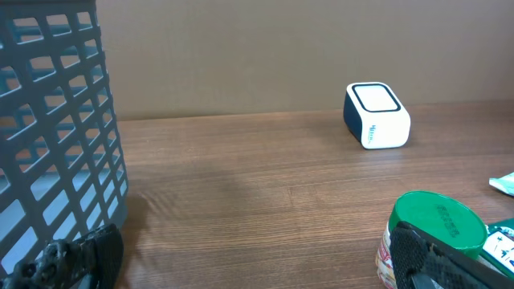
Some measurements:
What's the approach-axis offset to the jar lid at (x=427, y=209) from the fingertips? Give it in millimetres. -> approximately 108 millimetres
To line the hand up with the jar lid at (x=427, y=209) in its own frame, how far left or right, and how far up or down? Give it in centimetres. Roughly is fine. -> 15 centimetres to the right, then 8 centimetres down
